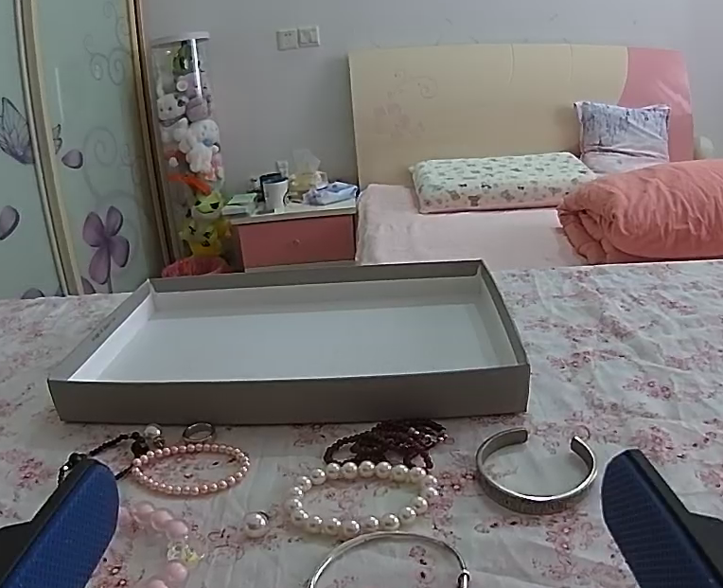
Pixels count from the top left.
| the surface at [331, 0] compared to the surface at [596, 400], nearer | the surface at [596, 400] |
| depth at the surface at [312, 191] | 2.24 metres |
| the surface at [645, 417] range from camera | 0.33 metres |
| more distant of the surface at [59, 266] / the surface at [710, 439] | the surface at [59, 266] |
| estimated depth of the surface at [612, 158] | 2.11 metres |
